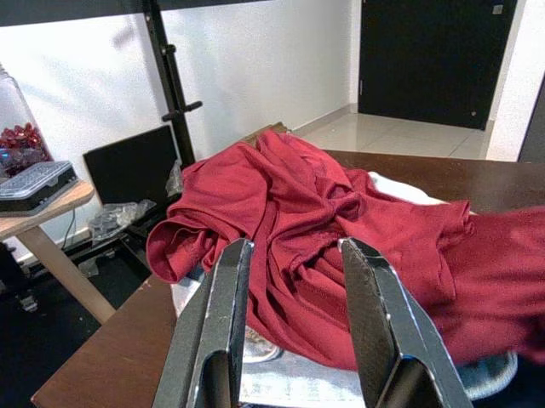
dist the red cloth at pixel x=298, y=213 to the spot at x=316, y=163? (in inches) Best guess: 3.7 inches.
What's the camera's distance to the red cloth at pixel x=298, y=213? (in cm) It's 30.8 centimetres away.
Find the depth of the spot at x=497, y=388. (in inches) Somewhere near 8.6 inches.
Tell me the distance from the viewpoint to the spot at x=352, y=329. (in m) Somewhere near 0.096 metres.
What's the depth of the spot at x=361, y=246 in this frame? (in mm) I'd estimate 98 millimetres.
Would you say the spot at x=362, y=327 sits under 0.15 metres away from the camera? Yep
